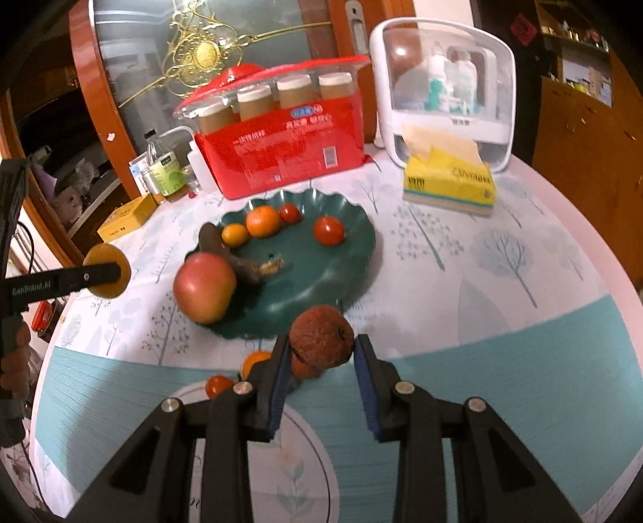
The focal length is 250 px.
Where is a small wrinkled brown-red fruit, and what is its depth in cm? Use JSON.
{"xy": [322, 336], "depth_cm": 10.6}
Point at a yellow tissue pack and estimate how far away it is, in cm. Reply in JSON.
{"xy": [448, 185], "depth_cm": 28.3}
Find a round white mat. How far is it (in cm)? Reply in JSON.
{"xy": [289, 455], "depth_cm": 15.2}
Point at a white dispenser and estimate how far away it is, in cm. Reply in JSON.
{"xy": [446, 89], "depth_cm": 30.7}
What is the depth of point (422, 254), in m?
0.26
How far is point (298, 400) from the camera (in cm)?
18.3
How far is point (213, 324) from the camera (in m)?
0.22
